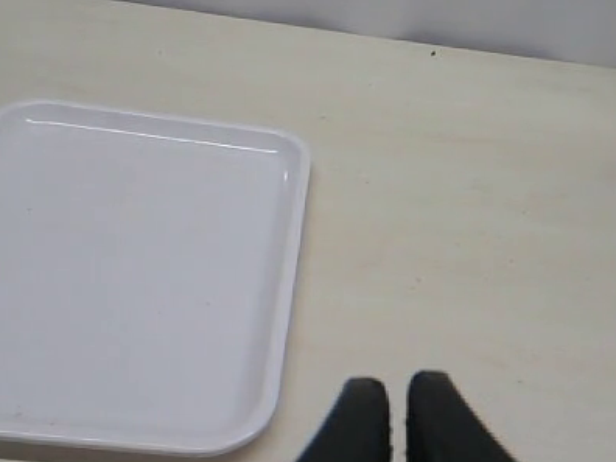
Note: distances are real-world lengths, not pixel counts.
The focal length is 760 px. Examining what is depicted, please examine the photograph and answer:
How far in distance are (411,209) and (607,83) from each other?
0.287 metres

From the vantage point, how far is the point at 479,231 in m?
0.467

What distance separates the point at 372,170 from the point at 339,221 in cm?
6.7

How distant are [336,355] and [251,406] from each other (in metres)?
0.054

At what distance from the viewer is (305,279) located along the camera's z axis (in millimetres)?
417

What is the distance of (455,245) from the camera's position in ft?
1.489

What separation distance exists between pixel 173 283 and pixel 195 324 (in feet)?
0.104

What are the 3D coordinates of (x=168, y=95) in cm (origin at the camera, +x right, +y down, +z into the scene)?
(-10.0, -9.8, 56.9)

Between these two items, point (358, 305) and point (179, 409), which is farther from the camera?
point (358, 305)

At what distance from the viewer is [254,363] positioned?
0.362 metres

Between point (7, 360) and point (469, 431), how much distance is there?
0.989 ft

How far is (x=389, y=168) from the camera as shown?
51.9cm

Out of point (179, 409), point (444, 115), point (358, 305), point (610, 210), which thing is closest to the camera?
point (179, 409)

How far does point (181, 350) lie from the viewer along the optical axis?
1.198ft

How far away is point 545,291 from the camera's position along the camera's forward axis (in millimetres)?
426

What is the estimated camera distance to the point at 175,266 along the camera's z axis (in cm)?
41.2

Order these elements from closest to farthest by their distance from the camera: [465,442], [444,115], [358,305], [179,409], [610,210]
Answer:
[465,442] → [179,409] → [358,305] → [610,210] → [444,115]

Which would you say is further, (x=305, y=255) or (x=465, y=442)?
(x=305, y=255)

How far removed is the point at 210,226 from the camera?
1.454ft

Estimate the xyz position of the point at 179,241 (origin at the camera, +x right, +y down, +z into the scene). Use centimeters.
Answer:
(-7.0, 0.6, 42.9)

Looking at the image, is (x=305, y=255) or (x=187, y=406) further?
(x=305, y=255)

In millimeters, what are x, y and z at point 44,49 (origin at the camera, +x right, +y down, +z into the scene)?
(-198, -137, 604)

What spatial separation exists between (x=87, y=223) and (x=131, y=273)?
49mm
